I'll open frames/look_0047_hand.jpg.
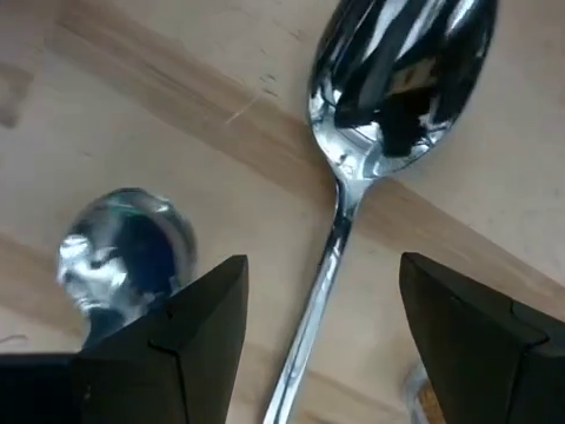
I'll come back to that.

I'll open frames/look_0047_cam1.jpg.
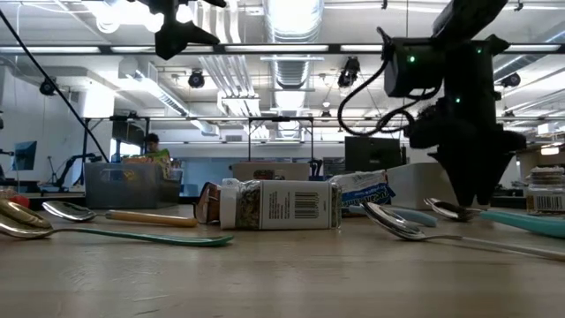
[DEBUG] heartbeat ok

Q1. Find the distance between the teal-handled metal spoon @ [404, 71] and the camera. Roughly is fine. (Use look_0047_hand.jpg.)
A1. 9 cm.

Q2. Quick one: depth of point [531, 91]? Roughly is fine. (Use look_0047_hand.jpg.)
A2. 11 cm.

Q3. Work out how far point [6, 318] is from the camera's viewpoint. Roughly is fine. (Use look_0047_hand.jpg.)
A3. 13 cm.

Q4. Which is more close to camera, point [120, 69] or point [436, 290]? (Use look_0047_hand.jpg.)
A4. Point [436, 290].

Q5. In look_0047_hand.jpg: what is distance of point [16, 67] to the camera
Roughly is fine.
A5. 10 cm.

